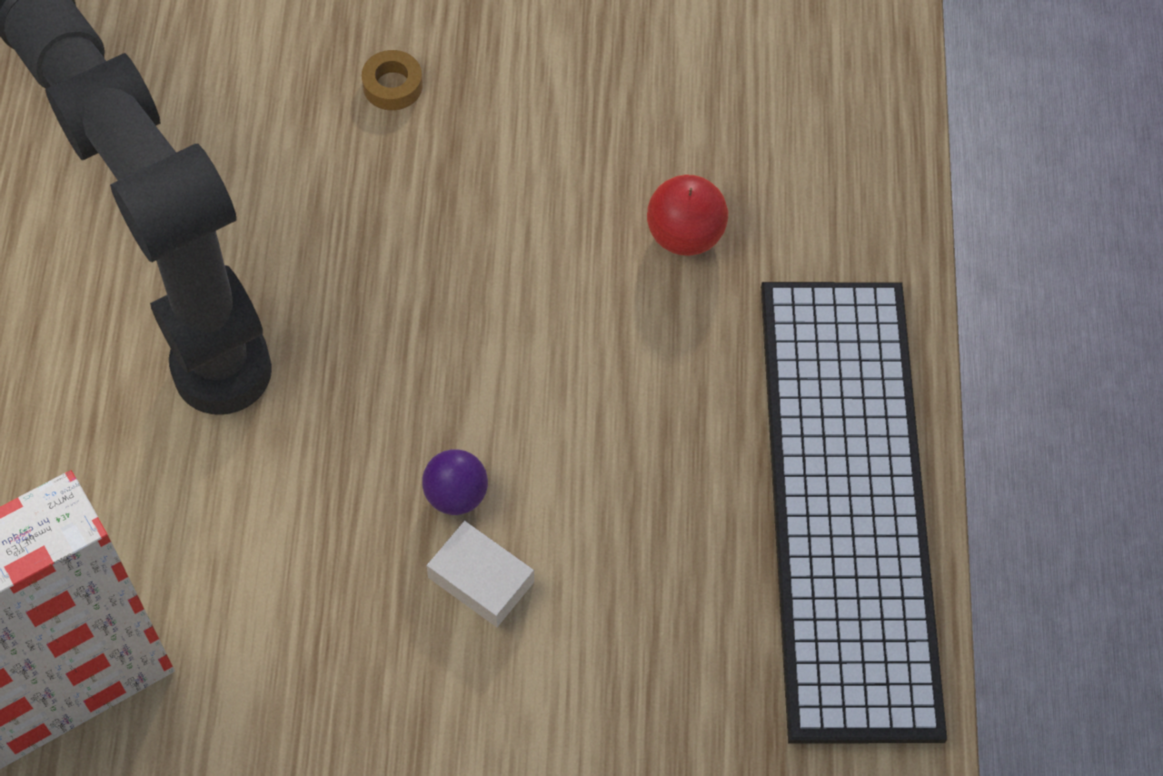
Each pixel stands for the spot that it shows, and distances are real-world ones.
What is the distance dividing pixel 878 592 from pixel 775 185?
1.394 ft

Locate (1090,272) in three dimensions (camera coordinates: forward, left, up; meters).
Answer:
(2.815, -0.732, 0.167)

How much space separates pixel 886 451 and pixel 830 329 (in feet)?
0.42

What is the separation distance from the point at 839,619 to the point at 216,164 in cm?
72.7

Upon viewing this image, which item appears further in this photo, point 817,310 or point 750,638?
point 817,310

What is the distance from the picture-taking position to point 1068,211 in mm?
2861

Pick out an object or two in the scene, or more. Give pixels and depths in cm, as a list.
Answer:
- keyboard [849, 516]: 169.3 cm

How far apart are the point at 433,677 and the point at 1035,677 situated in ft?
3.79

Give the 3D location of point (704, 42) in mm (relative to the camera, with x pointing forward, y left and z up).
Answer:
(1940, -122, 342)

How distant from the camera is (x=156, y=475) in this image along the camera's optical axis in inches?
67.39

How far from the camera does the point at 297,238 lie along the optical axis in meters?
1.82

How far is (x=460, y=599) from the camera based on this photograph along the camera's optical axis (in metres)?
1.66

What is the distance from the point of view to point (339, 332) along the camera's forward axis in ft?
5.84

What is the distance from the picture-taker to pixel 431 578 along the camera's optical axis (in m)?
1.67

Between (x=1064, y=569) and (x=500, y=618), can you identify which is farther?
(x=1064, y=569)

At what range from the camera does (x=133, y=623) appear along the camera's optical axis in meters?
1.51

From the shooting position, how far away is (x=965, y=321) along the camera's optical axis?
2773mm

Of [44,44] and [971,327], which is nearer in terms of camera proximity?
[44,44]
